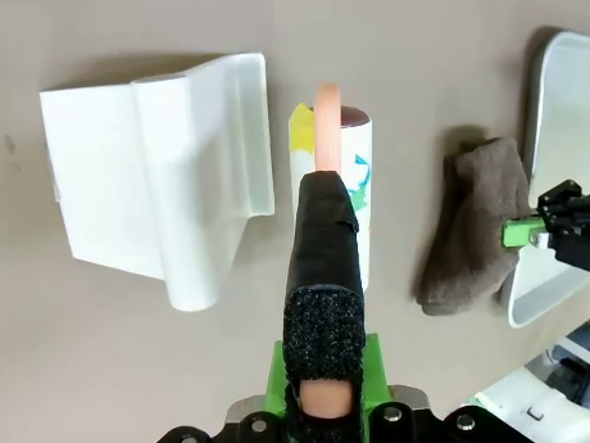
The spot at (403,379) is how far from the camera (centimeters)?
49.7 centimeters from the camera.

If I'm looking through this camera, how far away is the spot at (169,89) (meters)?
Around 0.177 meters.

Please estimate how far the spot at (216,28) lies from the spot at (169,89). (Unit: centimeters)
Best guess: 11.4 centimeters.

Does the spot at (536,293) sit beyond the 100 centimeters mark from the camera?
no

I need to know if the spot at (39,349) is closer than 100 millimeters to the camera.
no

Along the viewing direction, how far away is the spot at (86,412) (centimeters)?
That's 31.0 centimeters.

